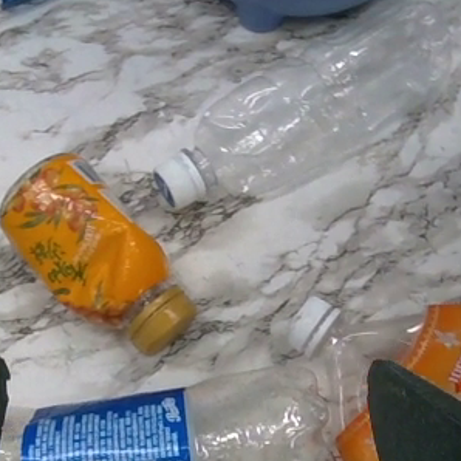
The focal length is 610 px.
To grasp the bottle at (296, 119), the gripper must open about 8 centimeters.
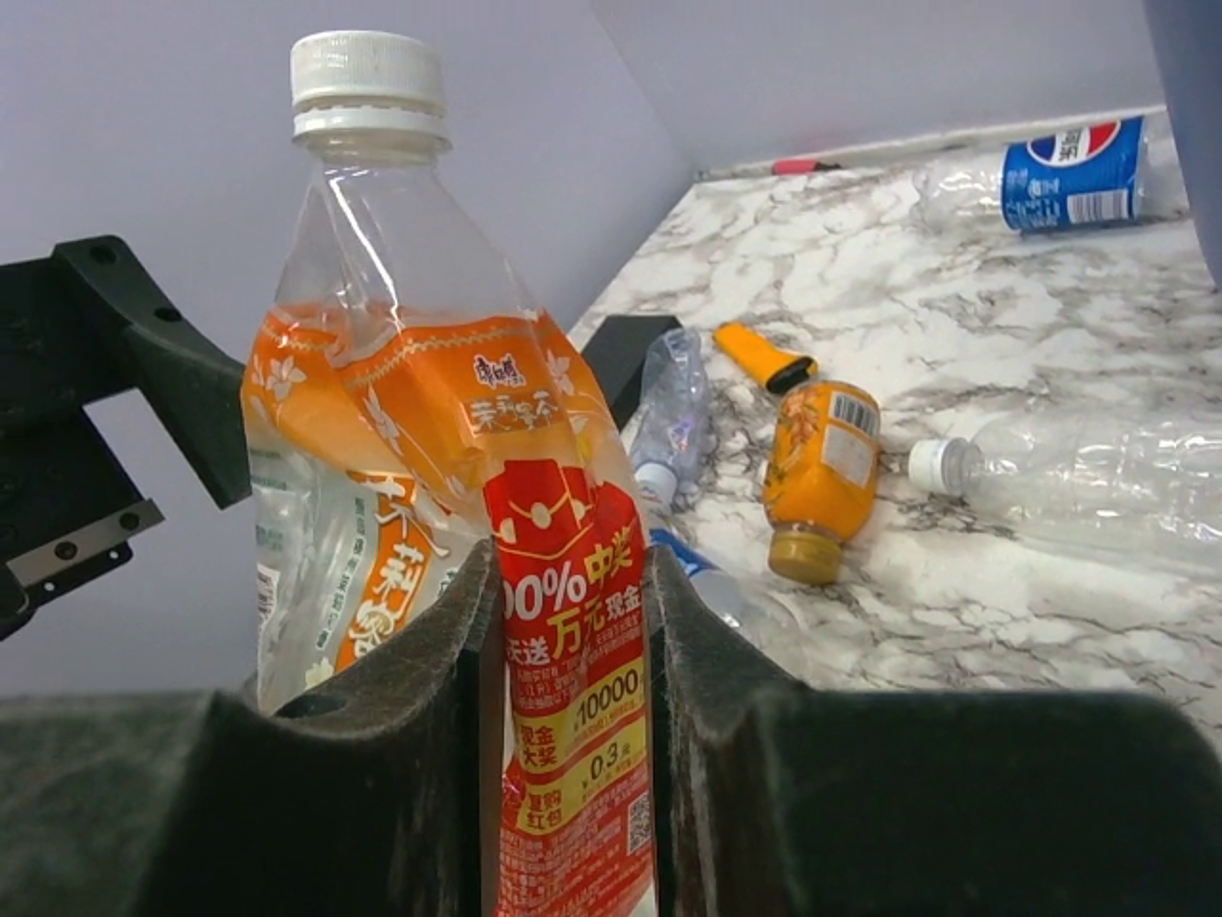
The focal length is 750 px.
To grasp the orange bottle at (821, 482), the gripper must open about 6 centimeters.
